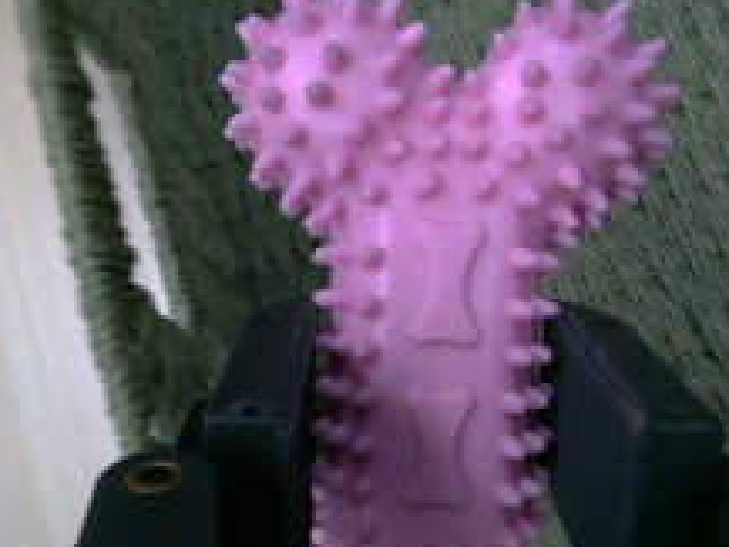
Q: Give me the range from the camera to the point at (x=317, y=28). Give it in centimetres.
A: 8.5cm.
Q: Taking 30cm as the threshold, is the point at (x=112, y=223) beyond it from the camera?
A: No.
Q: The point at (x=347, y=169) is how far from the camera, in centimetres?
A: 8.3cm.
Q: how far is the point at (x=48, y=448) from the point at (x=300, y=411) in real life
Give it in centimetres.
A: 22.0cm.
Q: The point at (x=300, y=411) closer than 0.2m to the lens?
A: Yes.
